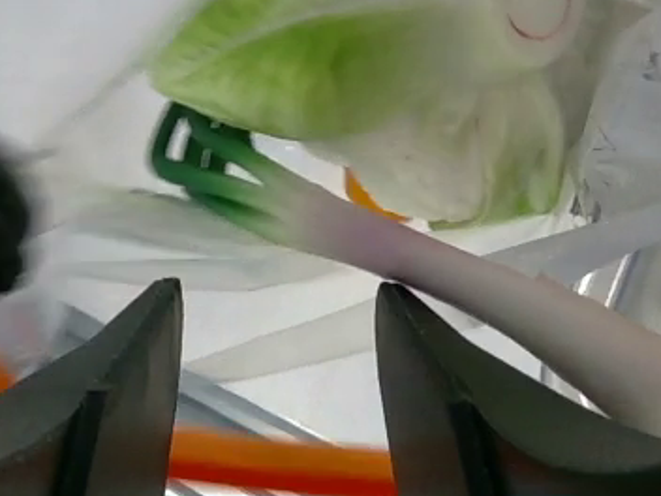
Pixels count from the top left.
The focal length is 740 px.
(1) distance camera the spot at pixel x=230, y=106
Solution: about 7.1 inches
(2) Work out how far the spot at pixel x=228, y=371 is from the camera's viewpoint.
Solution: about 16.6 inches
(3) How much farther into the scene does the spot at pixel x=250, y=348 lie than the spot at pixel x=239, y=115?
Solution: about 8.9 inches
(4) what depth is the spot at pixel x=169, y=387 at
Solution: about 5.1 inches
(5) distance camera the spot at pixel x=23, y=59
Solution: about 16.6 inches
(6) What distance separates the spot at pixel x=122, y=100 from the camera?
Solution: about 15.6 inches
